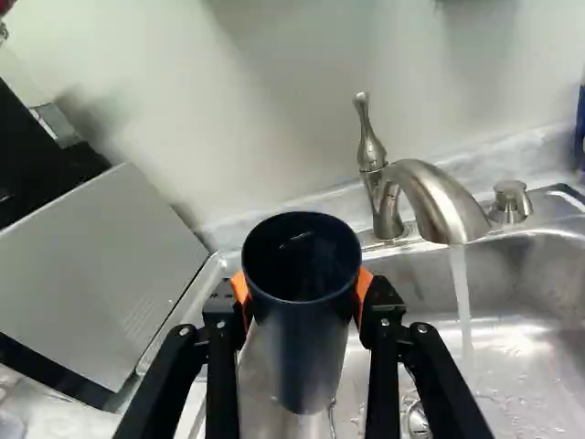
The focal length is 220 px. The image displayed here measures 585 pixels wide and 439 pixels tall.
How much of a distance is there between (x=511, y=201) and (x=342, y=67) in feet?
1.181

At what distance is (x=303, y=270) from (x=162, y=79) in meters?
0.505

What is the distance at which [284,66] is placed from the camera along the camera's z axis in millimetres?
390

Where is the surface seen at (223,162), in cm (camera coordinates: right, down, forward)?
(-18.5, -15.6, 52.2)

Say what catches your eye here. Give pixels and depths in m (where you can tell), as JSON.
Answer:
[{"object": "tap", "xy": [439, 198], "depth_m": 0.186}, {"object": "cup", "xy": [304, 352]}, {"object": "little round metal knob", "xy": [510, 201], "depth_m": 0.349}]

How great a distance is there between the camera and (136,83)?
0.443 metres

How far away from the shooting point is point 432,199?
188 millimetres

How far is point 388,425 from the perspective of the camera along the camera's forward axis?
7.8 cm

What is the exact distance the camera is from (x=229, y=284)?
14.0 cm

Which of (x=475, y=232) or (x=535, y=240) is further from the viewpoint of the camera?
(x=535, y=240)

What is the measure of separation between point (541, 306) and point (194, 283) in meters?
0.719

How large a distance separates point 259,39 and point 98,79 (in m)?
0.363

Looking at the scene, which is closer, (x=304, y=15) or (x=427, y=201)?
(x=427, y=201)

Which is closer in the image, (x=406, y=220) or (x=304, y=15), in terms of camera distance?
(x=304, y=15)

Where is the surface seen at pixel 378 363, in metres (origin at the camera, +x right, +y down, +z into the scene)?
(0.036, 0.063, 0.101)

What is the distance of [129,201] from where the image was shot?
1.481ft

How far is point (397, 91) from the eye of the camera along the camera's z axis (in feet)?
1.273

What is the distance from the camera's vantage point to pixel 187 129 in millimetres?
486
